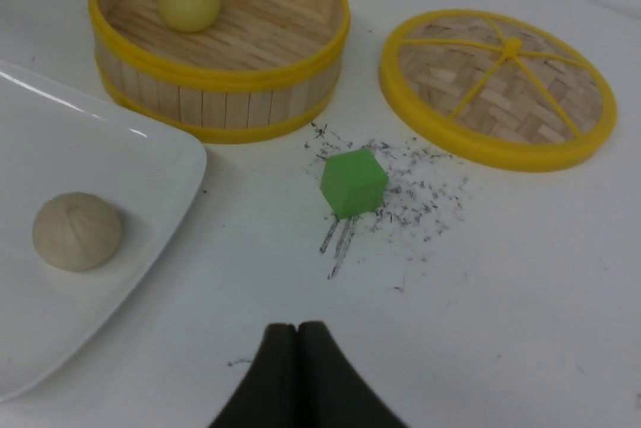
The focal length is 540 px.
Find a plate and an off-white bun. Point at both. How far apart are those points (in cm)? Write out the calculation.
Plate: pixel (1, 140), depth ≈ 41.6 cm
Off-white bun: pixel (78, 233), depth ≈ 32.6 cm
Offset in the image plane ≈ 11.5 cm
Depth offset = 41.6 - 32.6 = 9.0 cm
Distance = √(offset in the image plane² + depth offset²) = √(11.5² + 9.0²) = 14.6 cm
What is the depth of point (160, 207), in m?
0.39
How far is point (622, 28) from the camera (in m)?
0.63
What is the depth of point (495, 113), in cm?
46.2
